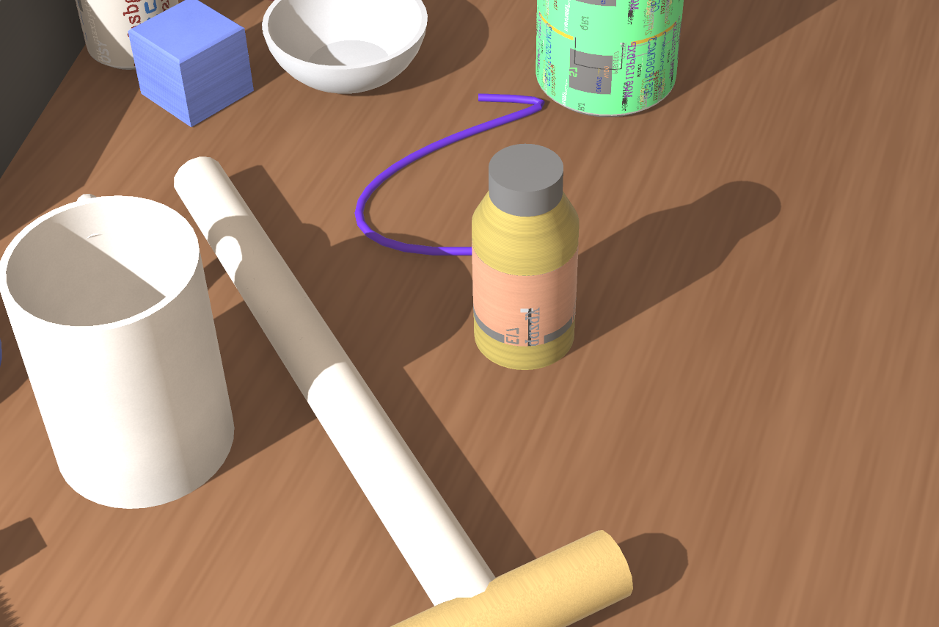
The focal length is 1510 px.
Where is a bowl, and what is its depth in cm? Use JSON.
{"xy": [345, 40], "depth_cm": 82.5}
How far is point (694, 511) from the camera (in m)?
0.600
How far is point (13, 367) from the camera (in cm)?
66.2
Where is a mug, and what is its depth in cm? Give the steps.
Pixel: (128, 376)
Opposite edges: (77, 199), (176, 498)
Apparent span = √((176 − 77)² + (498 − 199)²) = 315 px
Real span ≈ 12.5 cm
Depth = focal length × real span ÷ apparent span = 1510 × 12.5 ÷ 315 = 59.9 cm
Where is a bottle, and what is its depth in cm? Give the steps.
Pixel: (524, 261)
Opposite edges: (472, 256), (577, 256)
Apparent span = 577 − 472 = 105 px
Real span ≈ 4.3 cm
Depth = focal length × real span ÷ apparent span = 1510 × 4.3 ÷ 105 = 61.8 cm
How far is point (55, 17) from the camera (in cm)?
79.3
